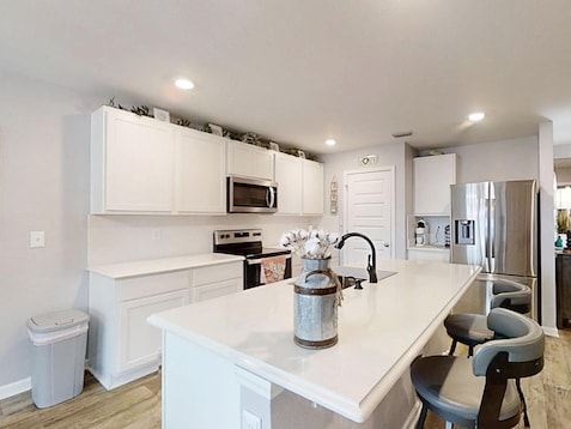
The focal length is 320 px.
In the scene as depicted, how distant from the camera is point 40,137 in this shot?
9.03 ft

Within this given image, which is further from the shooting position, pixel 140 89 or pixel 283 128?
pixel 283 128

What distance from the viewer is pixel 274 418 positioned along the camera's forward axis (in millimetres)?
958

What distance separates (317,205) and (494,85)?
2.99m

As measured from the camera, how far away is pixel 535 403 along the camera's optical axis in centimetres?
208

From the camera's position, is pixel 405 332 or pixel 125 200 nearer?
pixel 405 332

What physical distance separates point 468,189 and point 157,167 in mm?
3416

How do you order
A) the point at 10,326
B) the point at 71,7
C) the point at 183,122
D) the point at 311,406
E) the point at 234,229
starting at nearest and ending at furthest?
the point at 311,406 → the point at 71,7 → the point at 10,326 → the point at 183,122 → the point at 234,229

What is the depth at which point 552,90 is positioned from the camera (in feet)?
7.87

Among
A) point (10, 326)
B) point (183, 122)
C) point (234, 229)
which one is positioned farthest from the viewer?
point (234, 229)

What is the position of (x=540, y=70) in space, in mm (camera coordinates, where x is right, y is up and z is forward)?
(1825, 1032, 2079)

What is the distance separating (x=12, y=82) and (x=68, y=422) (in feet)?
7.99

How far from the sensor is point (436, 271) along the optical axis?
2.37 metres

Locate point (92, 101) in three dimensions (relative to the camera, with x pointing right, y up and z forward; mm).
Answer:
(-1638, 978, 2988)

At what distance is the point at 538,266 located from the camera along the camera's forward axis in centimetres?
328

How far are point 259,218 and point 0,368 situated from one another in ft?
8.89

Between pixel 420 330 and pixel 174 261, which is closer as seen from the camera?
pixel 420 330

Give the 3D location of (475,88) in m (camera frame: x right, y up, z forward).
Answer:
(1.56, 1.03, 2.44)

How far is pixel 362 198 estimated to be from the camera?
15.5 ft

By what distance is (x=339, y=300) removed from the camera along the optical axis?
3.44ft

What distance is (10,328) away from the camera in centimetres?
262

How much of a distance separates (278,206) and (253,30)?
8.70 feet

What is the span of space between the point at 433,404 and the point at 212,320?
965 mm
